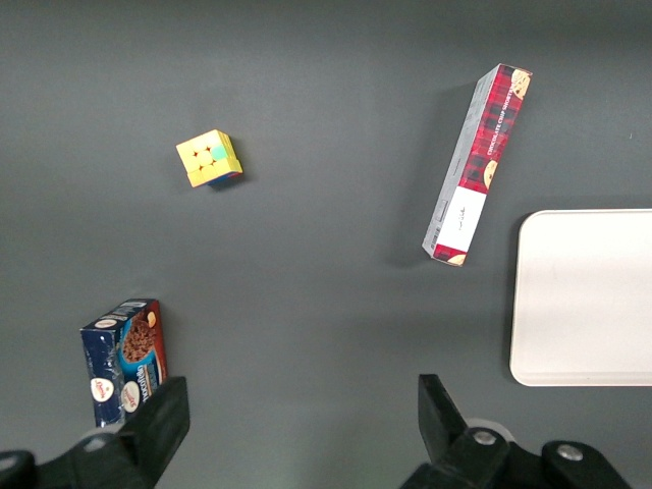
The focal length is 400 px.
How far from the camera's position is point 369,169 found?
0.548 meters

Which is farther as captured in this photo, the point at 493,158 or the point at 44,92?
the point at 44,92

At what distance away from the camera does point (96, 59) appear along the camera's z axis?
1.752 feet

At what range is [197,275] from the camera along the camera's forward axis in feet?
1.915

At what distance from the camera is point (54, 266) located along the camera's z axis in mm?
588

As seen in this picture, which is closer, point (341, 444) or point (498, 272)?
point (498, 272)

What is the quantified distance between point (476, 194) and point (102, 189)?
0.510m

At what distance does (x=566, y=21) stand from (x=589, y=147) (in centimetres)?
16.4

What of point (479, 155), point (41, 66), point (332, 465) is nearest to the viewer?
point (479, 155)

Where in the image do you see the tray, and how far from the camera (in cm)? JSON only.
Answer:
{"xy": [586, 296], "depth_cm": 56.6}

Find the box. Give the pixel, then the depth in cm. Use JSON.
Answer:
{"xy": [477, 162], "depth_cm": 45.7}

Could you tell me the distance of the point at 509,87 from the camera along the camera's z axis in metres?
0.443

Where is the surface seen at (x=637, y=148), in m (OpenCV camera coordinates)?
(0.416, -0.137, 0.531)

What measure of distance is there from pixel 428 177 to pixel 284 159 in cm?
20.1

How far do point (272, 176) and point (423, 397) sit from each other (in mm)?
458

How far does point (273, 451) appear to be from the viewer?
0.634 m

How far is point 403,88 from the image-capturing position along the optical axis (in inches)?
20.79

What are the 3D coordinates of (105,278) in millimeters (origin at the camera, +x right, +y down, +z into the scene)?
(-335, 43, 589)

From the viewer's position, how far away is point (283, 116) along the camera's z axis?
53.9 centimetres
